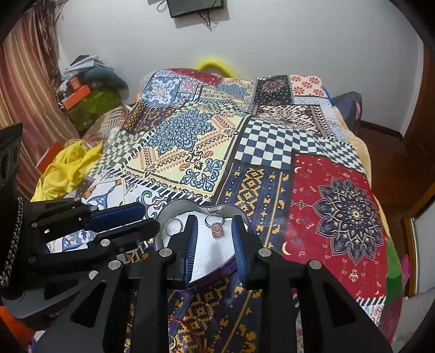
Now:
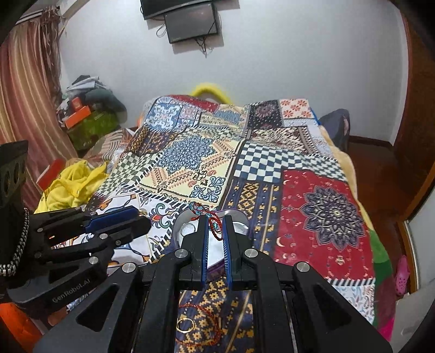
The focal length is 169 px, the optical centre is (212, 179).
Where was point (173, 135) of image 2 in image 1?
[170, 110]
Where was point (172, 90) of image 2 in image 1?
[174, 64]
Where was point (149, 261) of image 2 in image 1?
[131, 260]
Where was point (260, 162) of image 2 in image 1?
[267, 143]
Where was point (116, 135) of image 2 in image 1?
[115, 112]
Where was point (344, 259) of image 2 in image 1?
[358, 274]
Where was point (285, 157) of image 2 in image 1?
[296, 138]
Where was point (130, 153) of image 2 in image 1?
[123, 132]
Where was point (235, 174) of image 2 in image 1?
[236, 157]
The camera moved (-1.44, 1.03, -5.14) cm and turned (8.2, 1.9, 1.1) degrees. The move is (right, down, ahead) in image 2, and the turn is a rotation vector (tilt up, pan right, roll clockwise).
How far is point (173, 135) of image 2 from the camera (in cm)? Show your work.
In image 1: (170, 110)
Lens distortion: too large to triangulate
Depth by eye ≈ 53.2 cm
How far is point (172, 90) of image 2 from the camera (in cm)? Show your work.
In image 1: (174, 64)
Lens distortion: too large to triangulate
Depth by eye ≈ 130.7 cm
